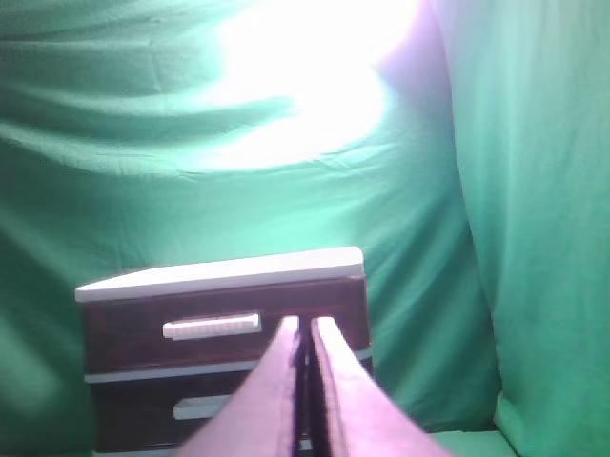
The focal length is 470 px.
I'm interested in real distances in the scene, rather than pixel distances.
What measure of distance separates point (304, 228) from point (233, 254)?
0.100 metres

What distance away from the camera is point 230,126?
1.983 ft

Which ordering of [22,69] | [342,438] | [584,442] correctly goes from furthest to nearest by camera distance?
[22,69] > [584,442] > [342,438]

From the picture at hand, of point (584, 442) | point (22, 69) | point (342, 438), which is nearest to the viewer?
point (342, 438)

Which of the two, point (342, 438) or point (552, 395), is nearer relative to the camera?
point (342, 438)

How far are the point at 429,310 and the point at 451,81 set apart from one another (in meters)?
0.316

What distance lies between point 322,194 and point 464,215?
20.7cm

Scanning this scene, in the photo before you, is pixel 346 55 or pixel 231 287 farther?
pixel 346 55

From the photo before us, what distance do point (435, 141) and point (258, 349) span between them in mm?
366

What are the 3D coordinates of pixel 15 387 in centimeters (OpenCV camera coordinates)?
(-39.8, 24.2, 64.2)

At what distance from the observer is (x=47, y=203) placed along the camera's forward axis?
0.603m

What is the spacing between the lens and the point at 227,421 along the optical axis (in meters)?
0.072

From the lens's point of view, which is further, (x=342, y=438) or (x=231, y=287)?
(x=231, y=287)

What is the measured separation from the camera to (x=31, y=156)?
587 millimetres

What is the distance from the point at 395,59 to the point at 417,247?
25.3 centimetres

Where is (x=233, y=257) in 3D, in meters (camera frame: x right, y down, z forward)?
(-0.097, 0.061, 0.611)

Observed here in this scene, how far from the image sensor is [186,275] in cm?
52.2

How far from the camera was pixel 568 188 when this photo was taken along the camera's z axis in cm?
45.5

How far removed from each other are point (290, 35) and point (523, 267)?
40.0cm

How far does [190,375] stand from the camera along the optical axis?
1.642 ft

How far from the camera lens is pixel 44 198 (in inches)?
23.68

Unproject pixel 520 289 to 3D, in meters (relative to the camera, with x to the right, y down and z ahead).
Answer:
(0.255, 0.094, 0.562)

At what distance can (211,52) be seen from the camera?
23.11 inches
